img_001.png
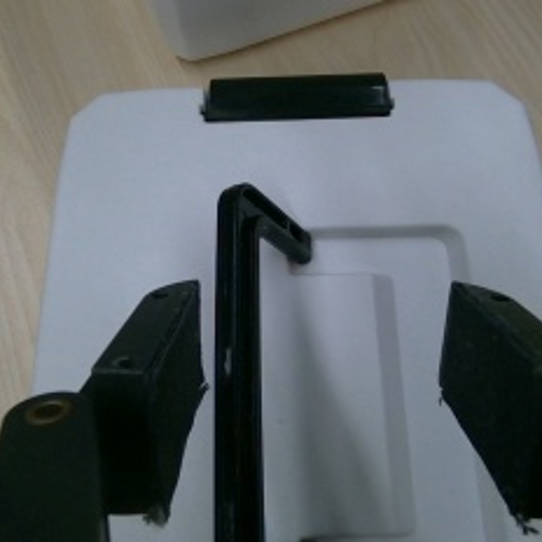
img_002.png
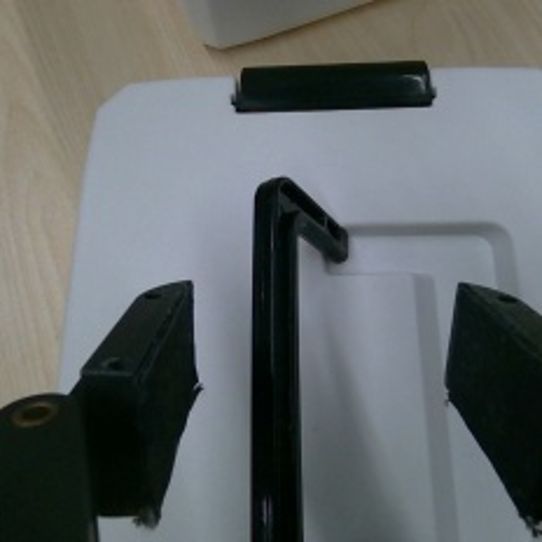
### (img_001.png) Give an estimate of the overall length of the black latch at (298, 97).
68 mm

